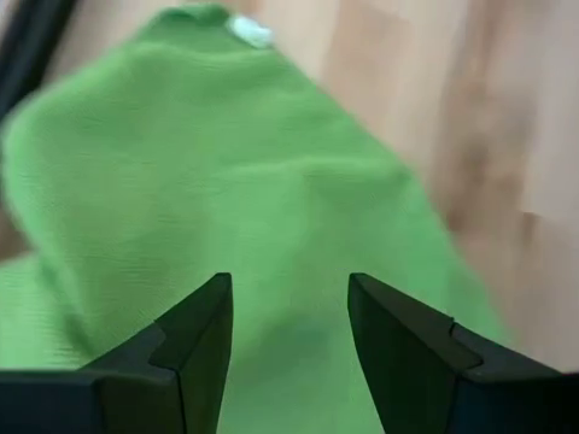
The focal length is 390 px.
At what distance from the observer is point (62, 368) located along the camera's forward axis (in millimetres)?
130

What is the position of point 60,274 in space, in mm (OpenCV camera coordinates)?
(-89, 22, 143)

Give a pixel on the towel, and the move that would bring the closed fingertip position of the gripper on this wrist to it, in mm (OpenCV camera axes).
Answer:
(229, 181), offset (-32, -39, 91)

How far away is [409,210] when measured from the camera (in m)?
0.21

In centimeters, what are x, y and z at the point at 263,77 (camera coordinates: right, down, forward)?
(-1.5, -7.7, 21.6)

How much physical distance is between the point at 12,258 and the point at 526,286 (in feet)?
0.90

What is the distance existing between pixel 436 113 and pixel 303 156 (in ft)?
0.29

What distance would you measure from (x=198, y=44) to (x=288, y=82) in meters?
0.05

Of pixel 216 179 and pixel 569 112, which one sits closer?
pixel 216 179

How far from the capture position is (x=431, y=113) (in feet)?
0.77

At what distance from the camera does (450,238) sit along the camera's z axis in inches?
8.81

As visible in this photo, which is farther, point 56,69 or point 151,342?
point 56,69

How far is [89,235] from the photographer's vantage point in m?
0.15

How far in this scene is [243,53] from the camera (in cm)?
21.5

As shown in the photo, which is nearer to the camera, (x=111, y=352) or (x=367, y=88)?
(x=111, y=352)

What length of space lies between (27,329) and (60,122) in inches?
3.58

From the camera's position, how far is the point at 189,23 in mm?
210

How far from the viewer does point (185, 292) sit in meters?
0.17
